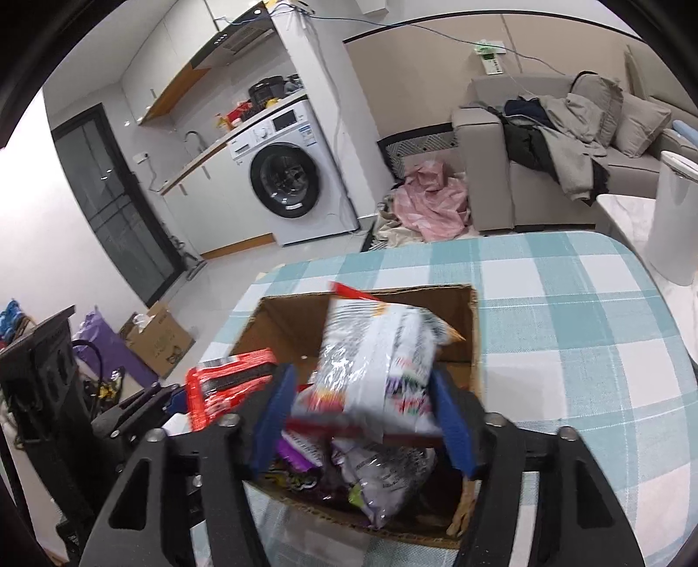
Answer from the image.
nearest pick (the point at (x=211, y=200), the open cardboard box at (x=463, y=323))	The open cardboard box at (x=463, y=323)
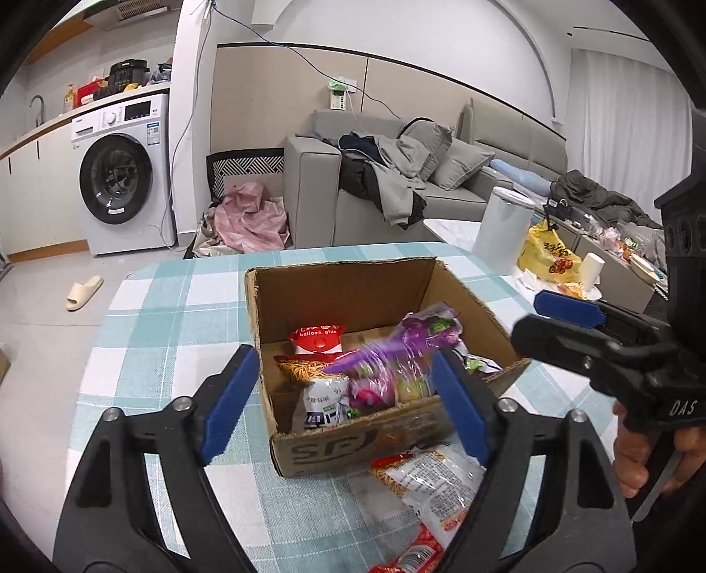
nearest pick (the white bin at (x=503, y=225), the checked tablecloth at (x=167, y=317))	The checked tablecloth
